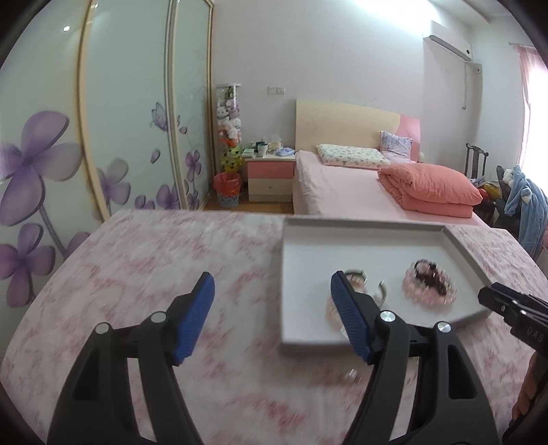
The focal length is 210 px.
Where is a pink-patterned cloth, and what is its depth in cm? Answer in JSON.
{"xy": [246, 393], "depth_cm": 14.0}
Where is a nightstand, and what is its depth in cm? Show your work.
Location: (271, 172)
Edge pixels: (270, 154), (270, 201)
Span in the image = 201 − 154 = 47 px
Real span ≈ 46.4 cm
Depth = focal length × real span / span in the image = 210 × 46.4 / 47 = 207.3 cm
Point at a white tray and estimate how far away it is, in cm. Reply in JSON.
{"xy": [318, 248], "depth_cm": 31.8}
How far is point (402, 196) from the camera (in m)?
1.146
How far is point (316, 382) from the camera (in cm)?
14.9
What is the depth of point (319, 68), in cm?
170.5
